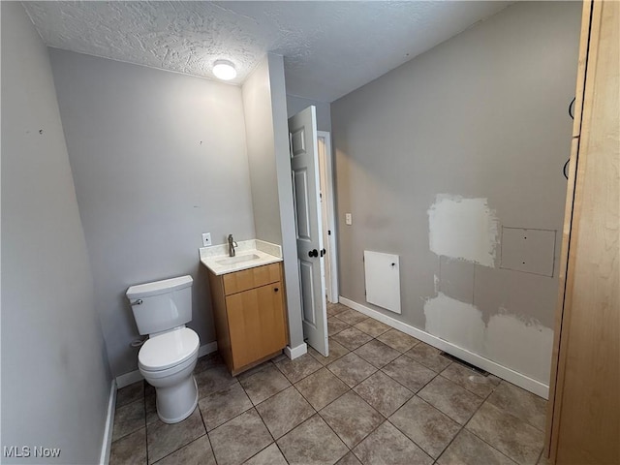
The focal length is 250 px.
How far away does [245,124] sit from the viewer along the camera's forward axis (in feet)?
7.40

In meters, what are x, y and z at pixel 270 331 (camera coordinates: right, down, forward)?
(-0.32, 0.81, 2.01)

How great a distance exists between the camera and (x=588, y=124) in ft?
2.96

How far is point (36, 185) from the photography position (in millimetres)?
1091

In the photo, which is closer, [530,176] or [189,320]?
[530,176]

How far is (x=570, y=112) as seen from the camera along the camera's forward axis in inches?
52.2

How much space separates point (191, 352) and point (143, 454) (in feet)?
1.78

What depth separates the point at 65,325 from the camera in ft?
3.82

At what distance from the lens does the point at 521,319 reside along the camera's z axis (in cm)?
163

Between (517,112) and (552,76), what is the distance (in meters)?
0.21

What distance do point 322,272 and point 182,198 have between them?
1313 mm

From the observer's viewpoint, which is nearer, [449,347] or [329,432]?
[329,432]

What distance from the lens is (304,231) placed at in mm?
2146

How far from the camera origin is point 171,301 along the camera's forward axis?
1.86m

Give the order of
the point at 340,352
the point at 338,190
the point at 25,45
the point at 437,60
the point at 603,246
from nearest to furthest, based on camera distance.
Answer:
the point at 603,246 < the point at 25,45 < the point at 437,60 < the point at 340,352 < the point at 338,190

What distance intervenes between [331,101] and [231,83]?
1105 mm

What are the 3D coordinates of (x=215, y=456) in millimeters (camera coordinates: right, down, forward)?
(-510, 1211, 1338)

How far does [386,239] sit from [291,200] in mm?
1057

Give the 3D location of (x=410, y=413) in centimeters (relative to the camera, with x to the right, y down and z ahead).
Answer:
(62, 112, 153)

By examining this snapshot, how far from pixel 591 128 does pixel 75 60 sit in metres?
2.78

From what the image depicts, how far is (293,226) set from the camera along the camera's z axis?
202cm

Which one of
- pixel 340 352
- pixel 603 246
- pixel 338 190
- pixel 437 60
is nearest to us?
pixel 603 246

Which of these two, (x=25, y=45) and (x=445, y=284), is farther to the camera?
(x=445, y=284)
